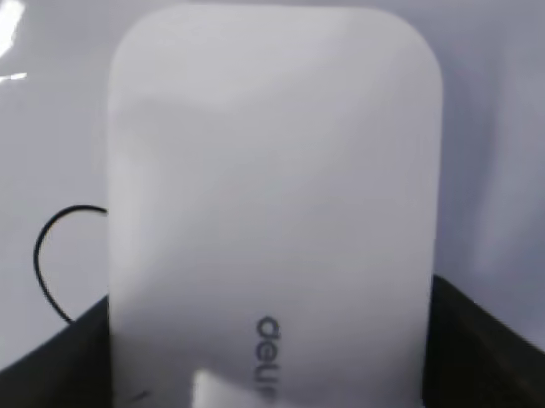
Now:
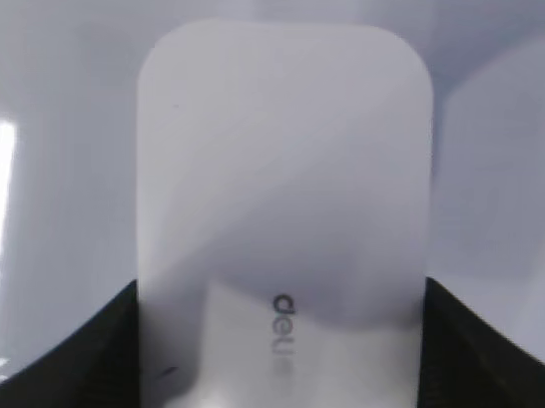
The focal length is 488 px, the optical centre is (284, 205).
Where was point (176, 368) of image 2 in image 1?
moved
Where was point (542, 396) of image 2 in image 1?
on the gripper
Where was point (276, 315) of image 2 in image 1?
moved
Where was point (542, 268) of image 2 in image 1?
out of view
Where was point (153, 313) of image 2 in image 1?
on the gripper
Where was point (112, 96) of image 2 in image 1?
[497, 144]
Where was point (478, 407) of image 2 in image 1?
on the gripper
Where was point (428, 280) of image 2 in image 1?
on the gripper
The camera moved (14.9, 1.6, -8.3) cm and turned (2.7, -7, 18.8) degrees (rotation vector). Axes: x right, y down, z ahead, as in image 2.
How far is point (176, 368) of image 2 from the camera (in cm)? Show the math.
Same point in image 1: it moved, so can't triangulate
Estimated depth ≈ 10.6 cm
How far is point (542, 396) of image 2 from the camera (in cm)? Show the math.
Same point in image 1: it moves with the camera, so can't triangulate
Estimated depth ≈ 7.1 cm
